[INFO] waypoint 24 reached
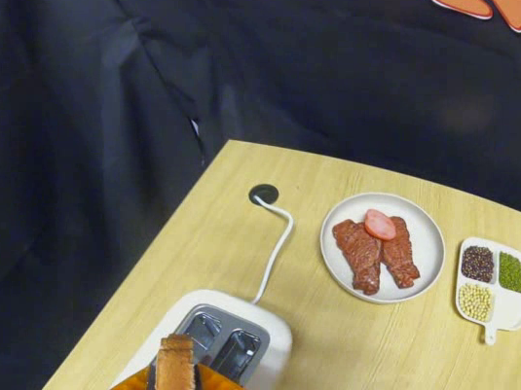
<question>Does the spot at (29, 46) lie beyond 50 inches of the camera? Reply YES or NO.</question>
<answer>NO</answer>
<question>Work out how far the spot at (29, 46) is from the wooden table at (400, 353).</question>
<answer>39.2 inches</answer>
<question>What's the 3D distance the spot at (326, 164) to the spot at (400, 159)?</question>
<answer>8.8 inches</answer>
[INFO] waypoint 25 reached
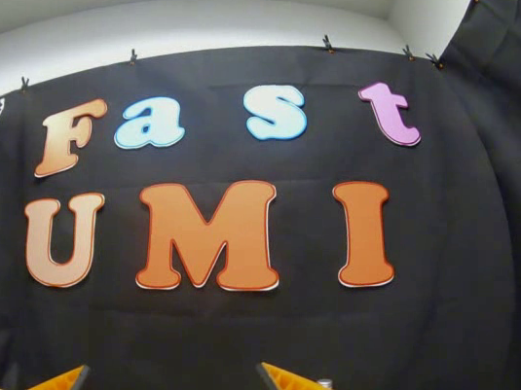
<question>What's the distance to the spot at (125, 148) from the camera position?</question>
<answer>39.2 inches</answer>
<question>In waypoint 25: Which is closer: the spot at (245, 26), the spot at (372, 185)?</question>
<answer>The spot at (372, 185)</answer>
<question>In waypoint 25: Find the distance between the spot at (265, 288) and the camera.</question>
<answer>31.0 inches</answer>
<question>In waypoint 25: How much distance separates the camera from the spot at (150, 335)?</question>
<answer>29.0 inches</answer>
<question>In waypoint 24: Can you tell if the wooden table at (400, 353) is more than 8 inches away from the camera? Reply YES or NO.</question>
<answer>YES</answer>
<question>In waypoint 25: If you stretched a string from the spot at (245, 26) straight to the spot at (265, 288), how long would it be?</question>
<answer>54.2 inches</answer>
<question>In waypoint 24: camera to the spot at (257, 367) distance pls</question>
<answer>9.0 inches</answer>
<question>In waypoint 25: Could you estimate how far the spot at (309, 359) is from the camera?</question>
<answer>28.1 inches</answer>
